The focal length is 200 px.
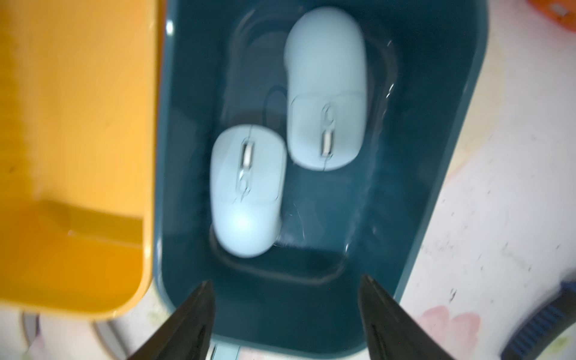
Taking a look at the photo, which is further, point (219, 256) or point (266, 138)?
point (219, 256)

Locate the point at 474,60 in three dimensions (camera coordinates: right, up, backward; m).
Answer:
(0.098, 0.056, -0.104)

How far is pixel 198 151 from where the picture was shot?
0.484 feet

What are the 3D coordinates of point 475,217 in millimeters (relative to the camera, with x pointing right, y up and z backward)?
(177, -35, -187)

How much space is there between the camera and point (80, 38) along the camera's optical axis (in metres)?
0.164

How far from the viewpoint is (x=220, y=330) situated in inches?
5.75

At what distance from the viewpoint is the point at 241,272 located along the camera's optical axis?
0.194 metres

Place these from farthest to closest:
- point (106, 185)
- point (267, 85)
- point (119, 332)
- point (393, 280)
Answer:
point (119, 332)
point (106, 185)
point (267, 85)
point (393, 280)

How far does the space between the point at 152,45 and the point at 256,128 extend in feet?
0.243

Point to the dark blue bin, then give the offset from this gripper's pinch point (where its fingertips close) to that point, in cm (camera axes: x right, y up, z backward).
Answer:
(186, 78), offset (-5.8, 10.5, -2.3)

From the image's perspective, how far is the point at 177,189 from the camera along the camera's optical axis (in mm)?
132

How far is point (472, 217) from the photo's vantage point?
0.187 meters

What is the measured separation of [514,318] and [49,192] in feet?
1.558

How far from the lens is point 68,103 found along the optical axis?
0.175 m

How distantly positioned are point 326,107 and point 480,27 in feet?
0.272

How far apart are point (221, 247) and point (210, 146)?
91mm

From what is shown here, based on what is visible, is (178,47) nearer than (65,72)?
Yes

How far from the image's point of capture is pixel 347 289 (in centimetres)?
17.8

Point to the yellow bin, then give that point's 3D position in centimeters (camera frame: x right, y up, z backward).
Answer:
(77, 140), at (-18.7, 3.0, -18.2)
